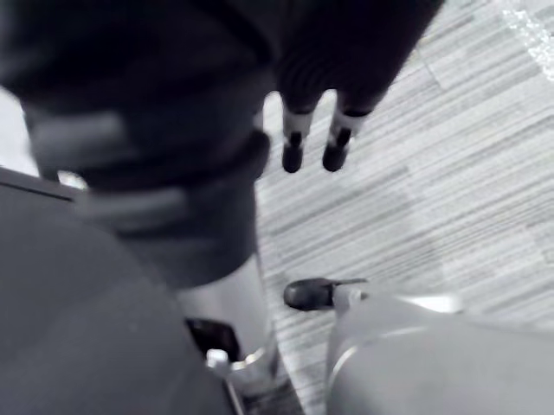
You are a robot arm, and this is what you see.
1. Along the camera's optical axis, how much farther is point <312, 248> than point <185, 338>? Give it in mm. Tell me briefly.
It's 270 mm farther away.
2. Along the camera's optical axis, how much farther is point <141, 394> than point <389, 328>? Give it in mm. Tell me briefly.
It's 159 mm farther away.
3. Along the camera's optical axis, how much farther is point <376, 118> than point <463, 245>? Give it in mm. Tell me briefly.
It's 84 mm farther away.
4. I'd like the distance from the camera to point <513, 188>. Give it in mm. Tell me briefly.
About 550 mm from the camera.
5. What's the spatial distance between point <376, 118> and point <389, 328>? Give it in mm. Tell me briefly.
It comes to 636 mm.
